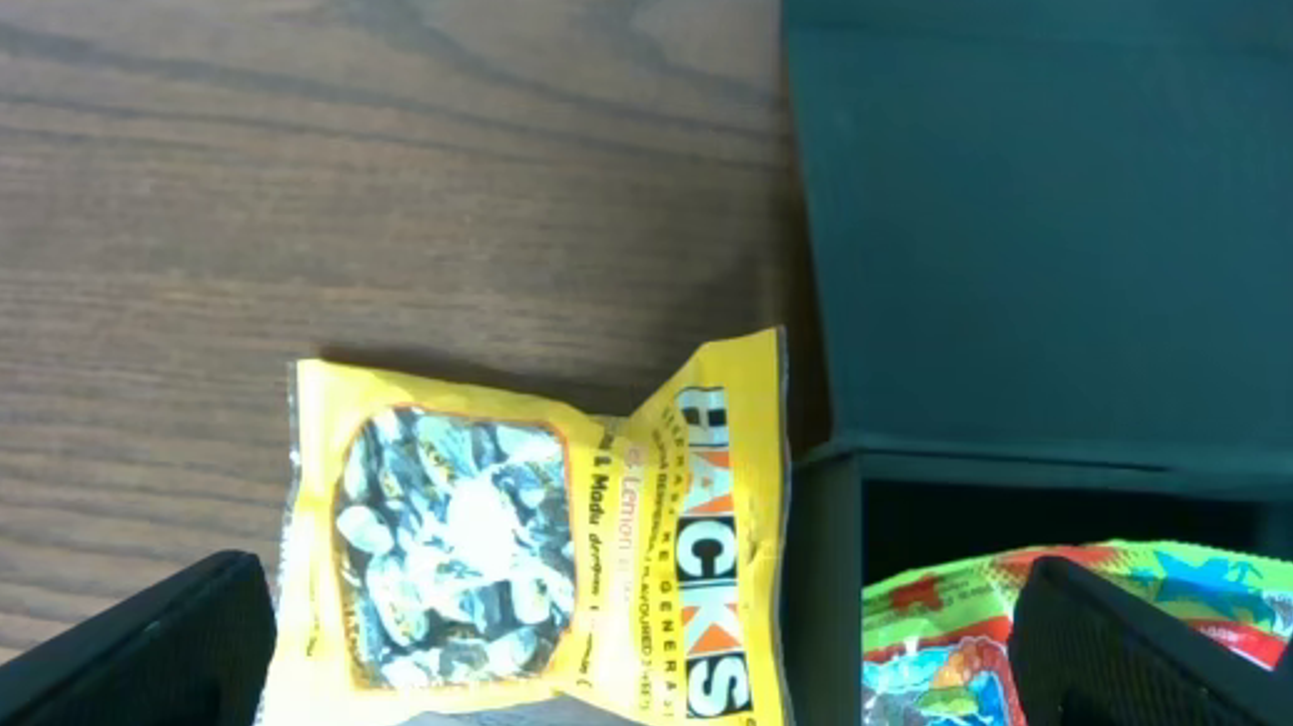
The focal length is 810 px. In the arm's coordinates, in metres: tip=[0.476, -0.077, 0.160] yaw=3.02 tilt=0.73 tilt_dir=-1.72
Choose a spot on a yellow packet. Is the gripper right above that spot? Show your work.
Yellow packet: pixel (532, 547)
Spot straight below the gripper: (621, 568)
Offset right in the image ~ -0.025 m
Offset up in the image ~ 0.005 m
Image right, in the arm's axes = (cos(yaw), sin(yaw)) = (cos(3.02), sin(3.02)) = (-0.993, 0.121)
Image up, in the arm's axes = (-sin(yaw), cos(yaw)) = (-0.121, -0.993)
Move = offset right * image right + offset up * image up = -0.025 * (-0.993, 0.121) + 0.005 * (-0.121, -0.993) = (0.024, -0.008) m
New position = tip + move = (0.476, -0.077) + (0.024, -0.008) = (0.500, -0.085) m
Length of the move = sqrt(0.024**2 + (-0.008)**2) = 0.025 m
Lined up (within 0.02 m)? 0.025 >= 0.02, so no
